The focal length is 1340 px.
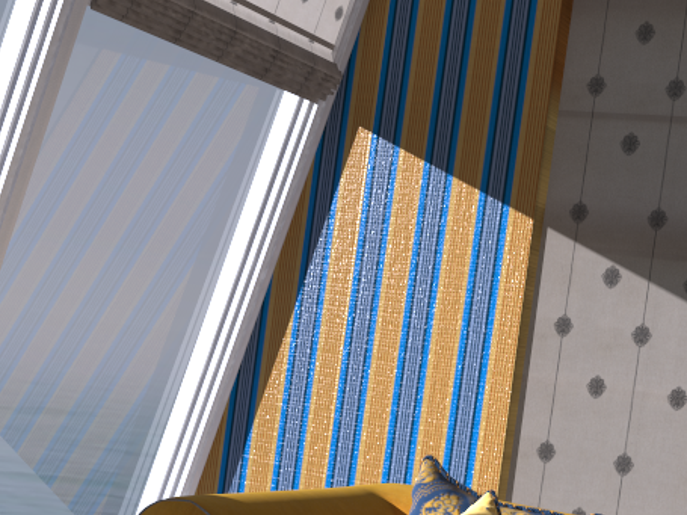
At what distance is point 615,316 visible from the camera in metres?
4.84

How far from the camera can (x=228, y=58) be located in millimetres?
4946

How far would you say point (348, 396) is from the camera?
535cm

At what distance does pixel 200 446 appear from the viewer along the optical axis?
5.60 metres

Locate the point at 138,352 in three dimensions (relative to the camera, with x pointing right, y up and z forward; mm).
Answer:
(-4483, -2123, 30221)

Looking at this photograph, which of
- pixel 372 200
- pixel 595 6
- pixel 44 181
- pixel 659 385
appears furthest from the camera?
pixel 44 181

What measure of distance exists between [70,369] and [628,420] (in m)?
25.7

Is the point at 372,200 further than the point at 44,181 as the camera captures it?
No

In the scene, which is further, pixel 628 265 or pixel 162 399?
pixel 162 399

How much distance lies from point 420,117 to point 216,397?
1417mm

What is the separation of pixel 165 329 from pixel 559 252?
2597cm

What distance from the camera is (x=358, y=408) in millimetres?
5321

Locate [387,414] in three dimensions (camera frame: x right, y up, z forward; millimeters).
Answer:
(170, -615, 5250)

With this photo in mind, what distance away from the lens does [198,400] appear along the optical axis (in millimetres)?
5594

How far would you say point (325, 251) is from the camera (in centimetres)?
549

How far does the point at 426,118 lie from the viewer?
5.32m

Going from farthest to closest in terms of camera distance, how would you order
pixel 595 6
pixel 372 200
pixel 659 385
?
pixel 372 200
pixel 595 6
pixel 659 385

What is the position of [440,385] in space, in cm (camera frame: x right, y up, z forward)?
(37, -49, 515)

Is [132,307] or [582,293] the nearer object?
[582,293]

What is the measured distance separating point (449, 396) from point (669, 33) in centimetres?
158

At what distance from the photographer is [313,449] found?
17.7ft

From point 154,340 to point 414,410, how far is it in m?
25.6

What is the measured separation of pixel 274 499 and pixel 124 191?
88.5 ft
